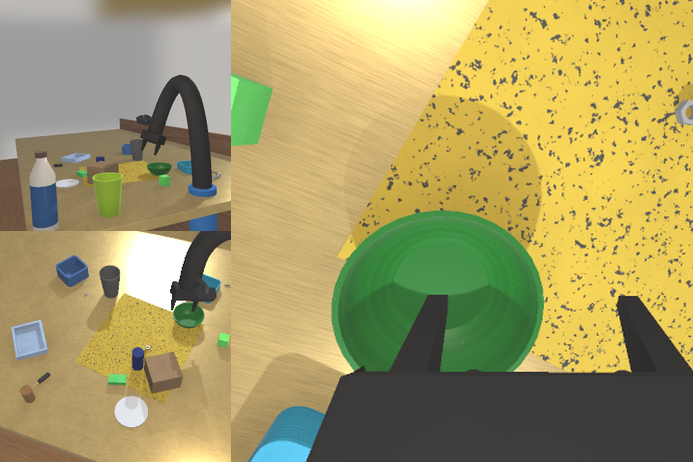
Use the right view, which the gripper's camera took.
how far is the hand from the bowl near (x=439, y=265) at the finger tips
Give it in centimetres. Answer in JSON.
Answer:
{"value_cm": 9.4}
Give the lateral move that would center the gripper on the block near (x=232, y=107). Give it in centimetres. Answer in JSON. Positive means left.
Answer:
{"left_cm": 12.1}
camera to the block near (x=232, y=107) distance pls
Give it in centimetres. Answer in JSON.
Answer:
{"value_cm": 16.1}
